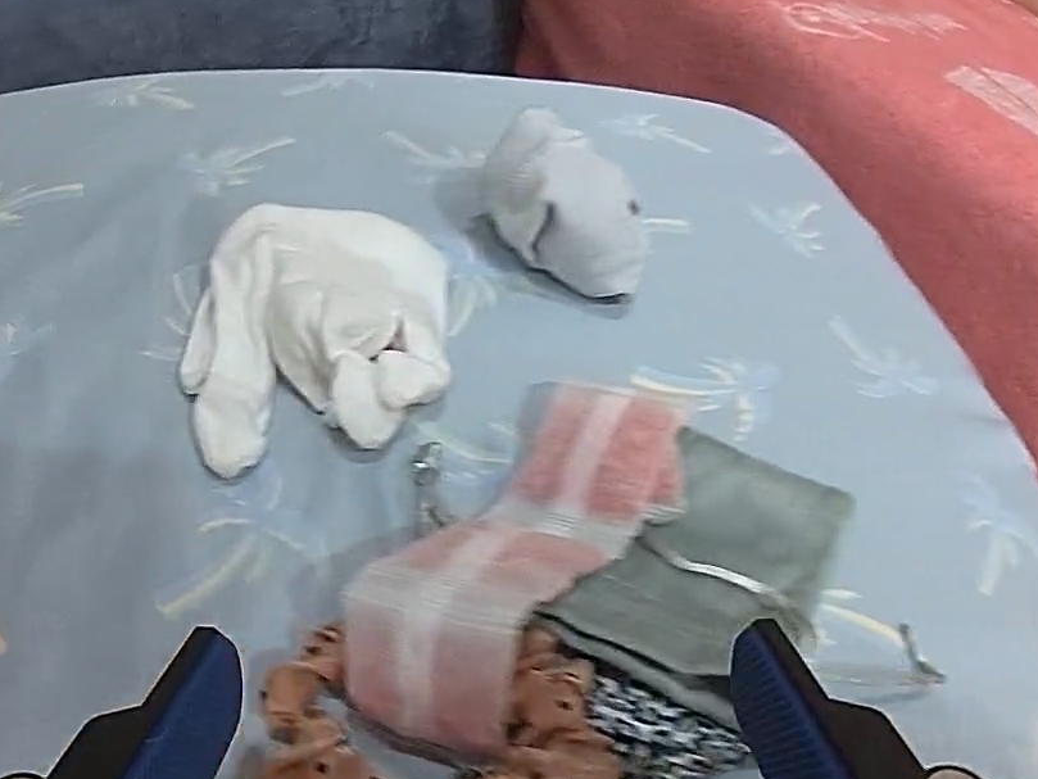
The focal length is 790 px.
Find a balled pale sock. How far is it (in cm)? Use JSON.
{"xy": [566, 212], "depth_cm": 25.0}
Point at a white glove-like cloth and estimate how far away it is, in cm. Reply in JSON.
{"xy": [314, 326], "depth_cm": 22.0}
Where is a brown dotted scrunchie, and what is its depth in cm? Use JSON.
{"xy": [345, 764], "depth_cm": 15.2}
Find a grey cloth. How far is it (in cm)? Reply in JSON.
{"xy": [728, 548], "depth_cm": 21.6}
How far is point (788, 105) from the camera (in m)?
0.457
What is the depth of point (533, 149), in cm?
25.4
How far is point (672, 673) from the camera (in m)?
0.175
